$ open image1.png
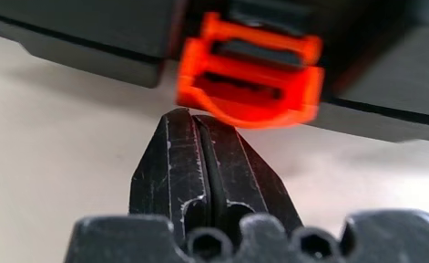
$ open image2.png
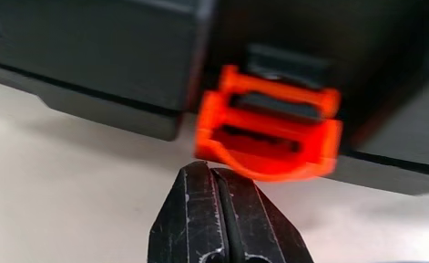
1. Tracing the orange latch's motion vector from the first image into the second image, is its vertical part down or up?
down
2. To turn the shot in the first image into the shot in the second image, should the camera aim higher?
yes
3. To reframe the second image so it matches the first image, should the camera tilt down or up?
down
